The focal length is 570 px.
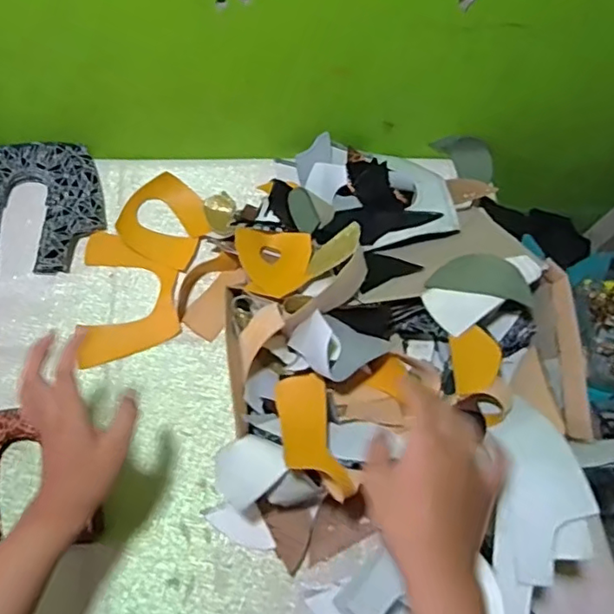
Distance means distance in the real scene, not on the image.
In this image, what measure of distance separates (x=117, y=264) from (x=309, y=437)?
1.096 feet

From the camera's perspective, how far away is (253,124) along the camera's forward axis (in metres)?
0.737

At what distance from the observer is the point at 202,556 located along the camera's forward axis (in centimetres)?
59.9

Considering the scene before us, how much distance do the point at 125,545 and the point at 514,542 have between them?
0.355 m

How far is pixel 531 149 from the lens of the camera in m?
0.846

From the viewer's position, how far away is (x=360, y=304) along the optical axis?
2.046 feet

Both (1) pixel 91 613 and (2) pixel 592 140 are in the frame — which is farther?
(2) pixel 592 140

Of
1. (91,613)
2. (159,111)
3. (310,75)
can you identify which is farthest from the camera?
(159,111)

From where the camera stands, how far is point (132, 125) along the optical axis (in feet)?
2.381

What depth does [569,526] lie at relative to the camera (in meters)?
0.518

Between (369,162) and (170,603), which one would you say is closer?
(170,603)

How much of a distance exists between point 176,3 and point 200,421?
1.500 feet

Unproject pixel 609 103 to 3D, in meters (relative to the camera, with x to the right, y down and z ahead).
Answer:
(0.377, -0.269, 0.768)

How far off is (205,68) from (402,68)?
232 mm

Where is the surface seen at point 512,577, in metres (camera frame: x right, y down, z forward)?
(0.150, 0.202, 0.519)

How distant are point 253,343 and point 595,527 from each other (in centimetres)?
39.1

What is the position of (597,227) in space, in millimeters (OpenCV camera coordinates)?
(440, -138, 971)

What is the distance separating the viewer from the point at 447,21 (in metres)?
0.604

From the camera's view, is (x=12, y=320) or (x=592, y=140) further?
(x=592, y=140)

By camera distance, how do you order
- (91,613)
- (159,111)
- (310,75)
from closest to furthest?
(91,613) < (310,75) < (159,111)

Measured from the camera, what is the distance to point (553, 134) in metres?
0.823

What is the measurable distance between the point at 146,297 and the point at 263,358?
191mm

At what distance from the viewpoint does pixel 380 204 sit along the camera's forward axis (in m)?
0.733
